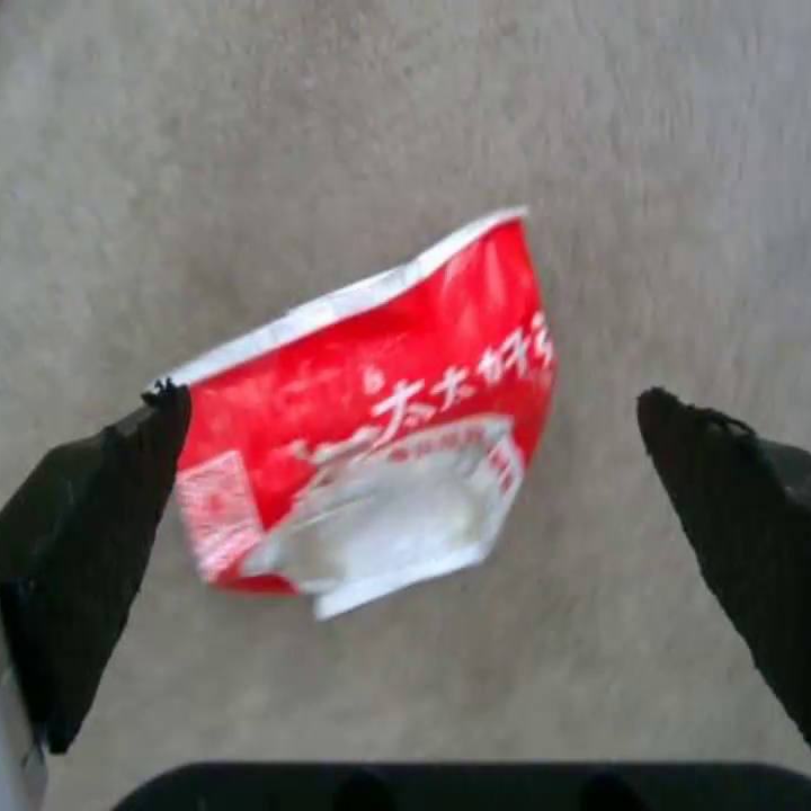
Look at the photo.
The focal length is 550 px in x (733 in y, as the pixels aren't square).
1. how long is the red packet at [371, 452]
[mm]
152
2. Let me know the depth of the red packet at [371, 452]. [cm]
20.9
